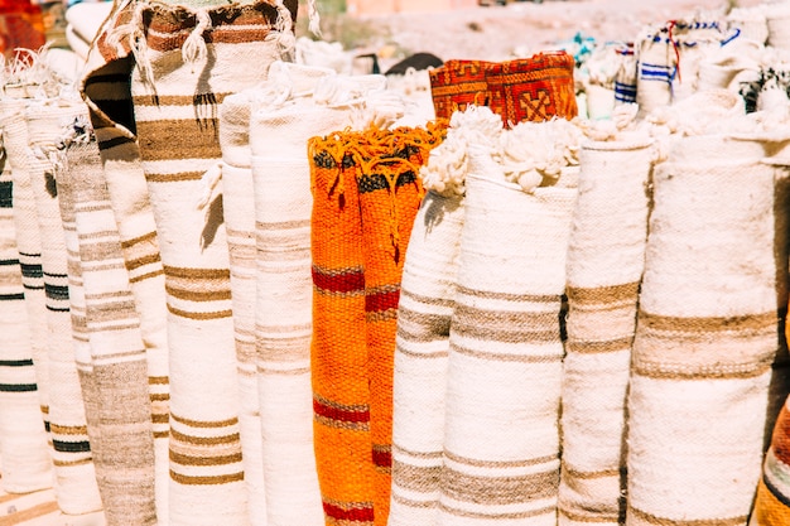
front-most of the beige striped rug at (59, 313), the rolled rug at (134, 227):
The rolled rug
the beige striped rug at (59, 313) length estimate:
115.0 centimeters
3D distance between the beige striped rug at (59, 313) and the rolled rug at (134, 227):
60.3 centimeters
